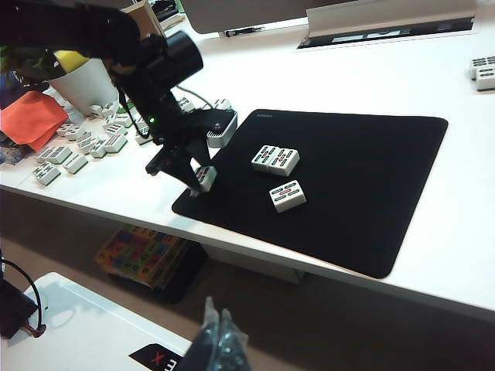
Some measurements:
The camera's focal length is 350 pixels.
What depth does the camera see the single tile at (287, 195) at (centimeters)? Approximately 49.4 cm.
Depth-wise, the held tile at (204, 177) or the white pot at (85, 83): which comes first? Going with the held tile.
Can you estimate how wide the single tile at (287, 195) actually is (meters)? Around 0.043 m, I'd say.
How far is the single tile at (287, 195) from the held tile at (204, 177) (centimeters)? The distance is about 15.2 cm.
